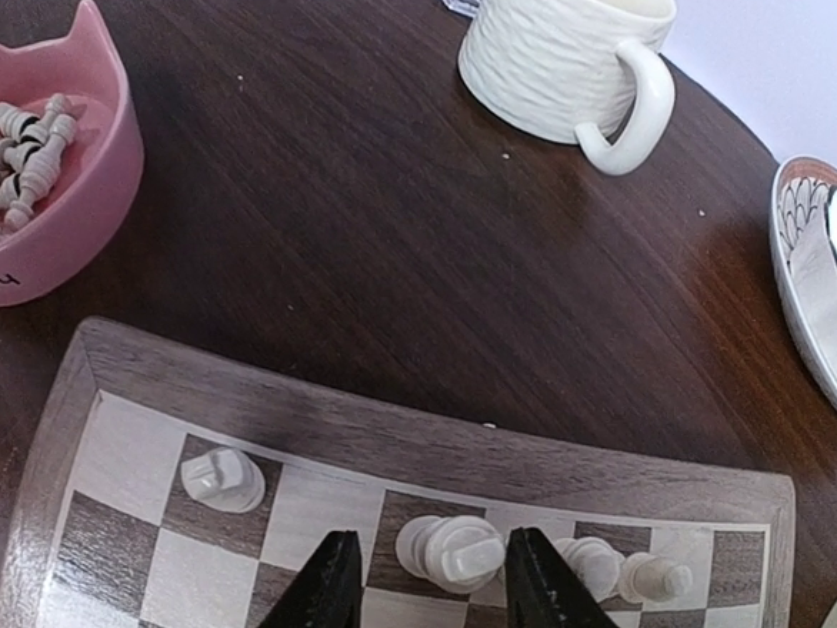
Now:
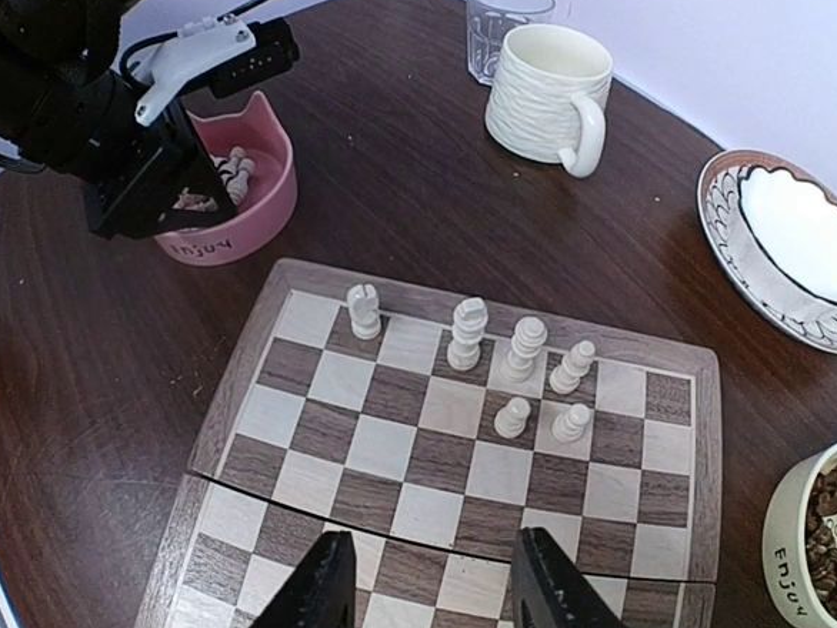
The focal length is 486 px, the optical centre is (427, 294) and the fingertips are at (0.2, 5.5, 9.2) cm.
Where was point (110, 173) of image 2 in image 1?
out of view
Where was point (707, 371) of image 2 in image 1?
[784, 512]
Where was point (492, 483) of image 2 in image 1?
out of view
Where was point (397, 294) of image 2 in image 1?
[297, 412]
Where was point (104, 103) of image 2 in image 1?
out of view
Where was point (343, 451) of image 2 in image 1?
out of view
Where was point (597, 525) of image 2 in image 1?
out of view
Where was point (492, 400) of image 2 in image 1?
[478, 624]
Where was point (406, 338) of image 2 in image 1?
[315, 511]
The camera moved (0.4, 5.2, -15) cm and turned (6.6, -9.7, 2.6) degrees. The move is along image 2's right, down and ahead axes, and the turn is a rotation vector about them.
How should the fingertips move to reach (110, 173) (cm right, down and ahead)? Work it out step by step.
Same point in image 1: out of view, so can't triangulate
Depth by eye ≈ 20.8 cm
Right of the camera ≈ -16.3 cm
Down from the camera ≈ -6.2 cm
From the fingertips = (right, down, depth) − fingertips = (-16.3, -6.2, 20.8) − (0.2, 5.5, 9.2) = (-16.5, -11.7, 11.6) cm
Would the fingertips close on that exact spot? no
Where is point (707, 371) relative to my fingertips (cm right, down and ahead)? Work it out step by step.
Same point in image 1: (784, 512)
Lens distortion: too large to triangulate
Depth by eye ≈ 26.2 cm
Right of the camera ≈ 17.3 cm
Down from the camera ≈ 4.8 cm
From the fingertips = (right, down, depth) − fingertips = (17.3, 4.8, 26.2) − (0.2, 5.5, 9.2) = (17.1, -0.7, 17.0) cm
Would the fingertips close on that exact spot? no
